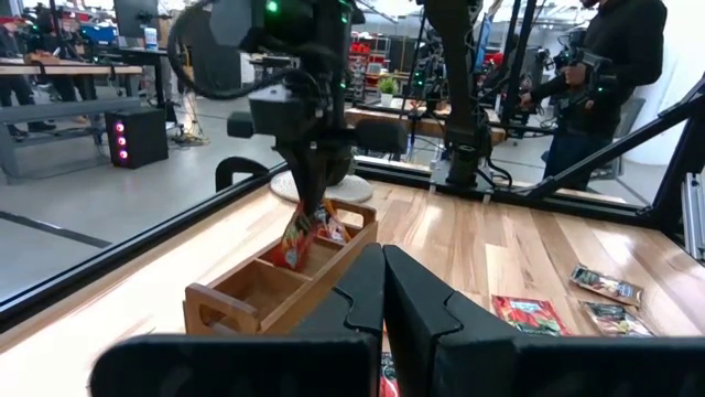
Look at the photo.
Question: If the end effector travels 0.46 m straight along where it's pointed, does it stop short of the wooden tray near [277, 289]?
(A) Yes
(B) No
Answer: B

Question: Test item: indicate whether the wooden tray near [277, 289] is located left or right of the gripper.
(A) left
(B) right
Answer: A

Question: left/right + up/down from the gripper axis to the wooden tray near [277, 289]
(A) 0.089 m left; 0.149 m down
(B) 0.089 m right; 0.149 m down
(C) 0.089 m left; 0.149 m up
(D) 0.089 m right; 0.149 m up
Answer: A

